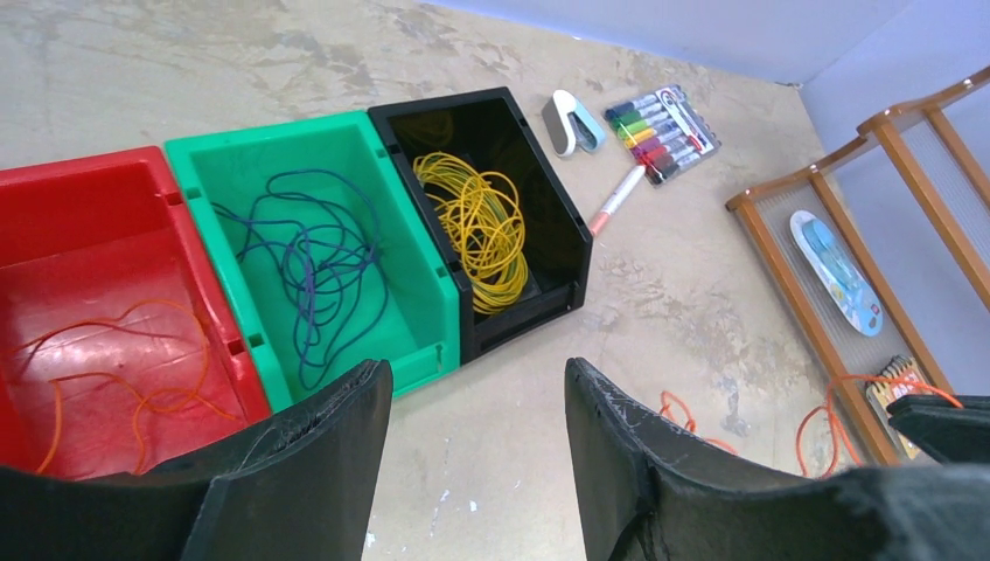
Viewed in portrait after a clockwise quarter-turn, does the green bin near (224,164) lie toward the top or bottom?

Top.

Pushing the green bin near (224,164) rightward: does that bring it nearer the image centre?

Yes.

